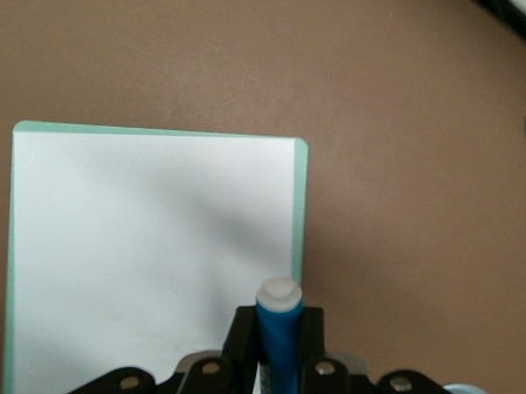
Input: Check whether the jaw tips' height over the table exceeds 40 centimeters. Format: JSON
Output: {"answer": false}
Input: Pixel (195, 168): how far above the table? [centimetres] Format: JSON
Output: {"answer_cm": 0.0}
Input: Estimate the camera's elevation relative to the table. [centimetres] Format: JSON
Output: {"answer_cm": 36.3}
